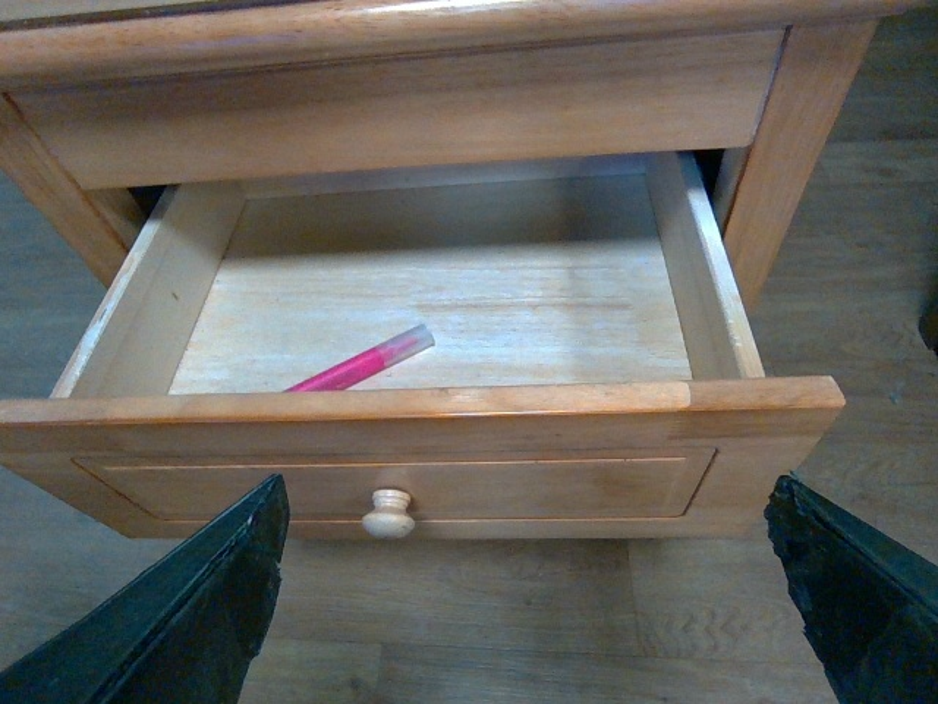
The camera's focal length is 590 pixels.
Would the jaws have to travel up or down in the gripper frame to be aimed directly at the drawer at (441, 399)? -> down
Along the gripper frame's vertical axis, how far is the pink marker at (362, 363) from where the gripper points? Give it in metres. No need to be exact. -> down by 0.11 metres
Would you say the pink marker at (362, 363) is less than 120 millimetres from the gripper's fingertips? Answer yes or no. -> no
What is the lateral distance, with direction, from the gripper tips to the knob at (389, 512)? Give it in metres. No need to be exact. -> left by 0.05 metres
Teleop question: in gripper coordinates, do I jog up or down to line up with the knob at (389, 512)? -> down
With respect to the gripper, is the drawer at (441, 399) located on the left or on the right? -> left
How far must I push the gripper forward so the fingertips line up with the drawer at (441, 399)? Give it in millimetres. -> about 110 millimetres
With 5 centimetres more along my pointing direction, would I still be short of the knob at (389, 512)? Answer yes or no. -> yes
